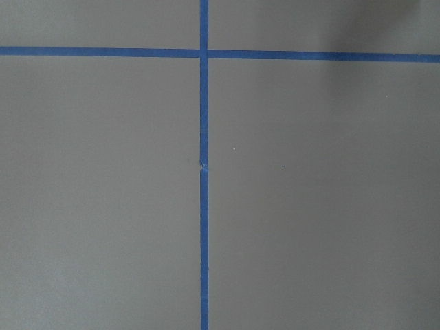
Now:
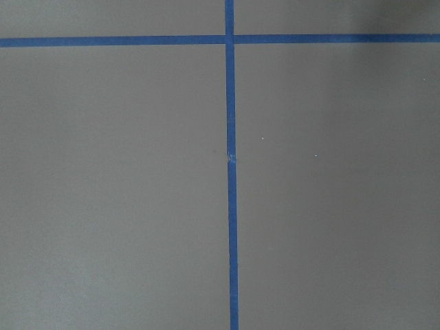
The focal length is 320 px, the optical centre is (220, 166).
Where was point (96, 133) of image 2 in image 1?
[73, 140]
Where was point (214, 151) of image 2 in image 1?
[187, 160]
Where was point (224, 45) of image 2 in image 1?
[198, 59]
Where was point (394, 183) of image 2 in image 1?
[357, 193]
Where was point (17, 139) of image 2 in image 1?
out of view
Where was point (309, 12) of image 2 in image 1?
[279, 30]
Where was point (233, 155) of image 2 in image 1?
[205, 164]
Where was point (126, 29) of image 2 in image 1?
[103, 40]
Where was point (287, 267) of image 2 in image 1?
[255, 271]
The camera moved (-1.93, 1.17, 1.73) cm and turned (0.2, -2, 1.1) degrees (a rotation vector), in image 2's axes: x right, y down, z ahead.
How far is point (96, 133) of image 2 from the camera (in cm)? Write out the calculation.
Match in image 1: (73, 140)
Lens distortion: small
With the camera's turn undone = (73, 140) rotated by (-0.2, 2, -1.1) degrees = (86, 144)
Disparity in y = 144 - 133 = 11 px
Pixels from centre = 144 - 166 = -22 px
Depth = (focal length * move down - pixels from centre * move ahead) / disparity = (320 * 1.17 - (-22) * 1.73) / 11 = (374.4 - (-38.06)) / 11 = 412.46 / 11 = 37.5 cm
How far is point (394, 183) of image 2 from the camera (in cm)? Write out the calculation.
Match in image 1: (357, 193)
Lens distortion: small
With the camera's turn undone = (357, 193) rotated by (-0.2, 2, -1.1) degrees = (371, 192)
Disparity in x = 371 - 394 = -23 px
Pixels from centre = 371 - 220 = 151 px
Depth = (focal length * move right - pixels from centre * move ahead) / disparity = (320 * (-1.93) - 151 * 1.73) / (-23) = (-617.6 - 261.23) / (-23) = -878.83 / (-23) = 38.2 cm
